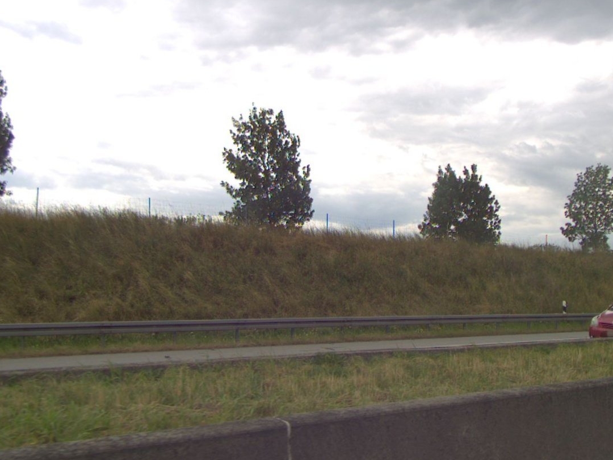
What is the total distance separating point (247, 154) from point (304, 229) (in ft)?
19.8

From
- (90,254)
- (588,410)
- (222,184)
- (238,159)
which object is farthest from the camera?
(222,184)

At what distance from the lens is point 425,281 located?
2935cm

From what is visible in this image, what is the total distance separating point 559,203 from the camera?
51.9 meters

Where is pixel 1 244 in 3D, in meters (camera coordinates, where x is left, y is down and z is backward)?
(11.11, 0.51, -19.87)

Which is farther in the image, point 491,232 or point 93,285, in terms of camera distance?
point 491,232

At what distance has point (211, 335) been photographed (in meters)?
19.1

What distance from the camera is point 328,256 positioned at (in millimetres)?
26399

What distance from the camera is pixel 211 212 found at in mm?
27689

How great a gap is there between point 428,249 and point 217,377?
29.8 metres

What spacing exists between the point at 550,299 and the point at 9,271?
2732cm

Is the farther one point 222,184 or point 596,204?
point 596,204

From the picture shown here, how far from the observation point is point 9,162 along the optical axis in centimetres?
2586

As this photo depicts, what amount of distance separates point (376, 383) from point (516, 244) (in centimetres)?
3879

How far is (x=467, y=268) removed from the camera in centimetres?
3279

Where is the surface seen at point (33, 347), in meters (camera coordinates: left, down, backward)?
(6.73, 2.77, -13.30)

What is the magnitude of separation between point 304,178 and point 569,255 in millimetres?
20275

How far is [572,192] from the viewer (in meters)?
51.4

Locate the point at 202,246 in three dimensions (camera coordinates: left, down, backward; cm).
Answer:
(460, 71, -2451)

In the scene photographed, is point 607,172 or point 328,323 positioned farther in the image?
point 607,172

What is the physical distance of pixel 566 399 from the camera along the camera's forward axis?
350 centimetres

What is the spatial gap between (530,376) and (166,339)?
41.8ft

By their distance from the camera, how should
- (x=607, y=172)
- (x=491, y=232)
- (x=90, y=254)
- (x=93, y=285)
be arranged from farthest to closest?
(x=607, y=172)
(x=491, y=232)
(x=90, y=254)
(x=93, y=285)
